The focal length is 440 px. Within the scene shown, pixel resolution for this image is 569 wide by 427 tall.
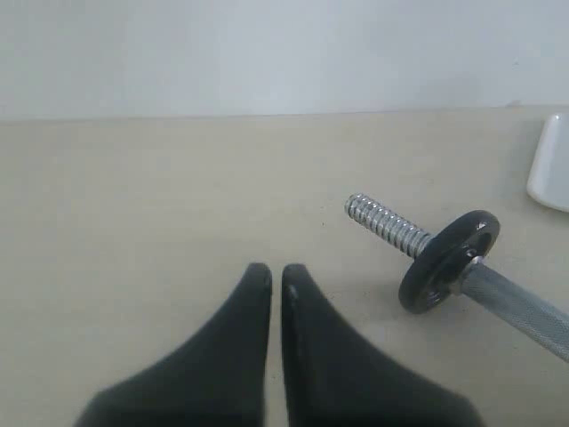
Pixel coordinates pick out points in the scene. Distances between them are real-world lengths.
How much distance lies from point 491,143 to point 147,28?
0.493 m

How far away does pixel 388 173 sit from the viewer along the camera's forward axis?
0.527 m

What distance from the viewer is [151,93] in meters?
0.673

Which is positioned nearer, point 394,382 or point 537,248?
point 394,382

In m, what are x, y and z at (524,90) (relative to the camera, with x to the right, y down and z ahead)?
(0.363, -0.155, 0.663)

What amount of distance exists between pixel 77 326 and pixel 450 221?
35.3 centimetres

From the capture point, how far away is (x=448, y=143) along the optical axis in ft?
1.920

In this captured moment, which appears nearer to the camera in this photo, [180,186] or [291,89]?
[180,186]

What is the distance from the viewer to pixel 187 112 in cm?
69.0

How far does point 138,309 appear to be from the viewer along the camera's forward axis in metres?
0.361

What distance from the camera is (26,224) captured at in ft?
1.528

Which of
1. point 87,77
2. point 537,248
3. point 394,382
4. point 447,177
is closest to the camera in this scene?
point 394,382

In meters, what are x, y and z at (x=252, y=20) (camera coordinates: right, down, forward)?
(-0.041, -0.239, 0.605)

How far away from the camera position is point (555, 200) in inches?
18.43

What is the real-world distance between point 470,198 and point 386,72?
25.5 cm

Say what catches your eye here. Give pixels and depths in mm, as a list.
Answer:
- disc (447, 261): 304 mm
- tray (553, 169): 518 mm

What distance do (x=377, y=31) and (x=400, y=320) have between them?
0.422m

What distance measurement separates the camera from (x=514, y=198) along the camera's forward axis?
47.4 centimetres
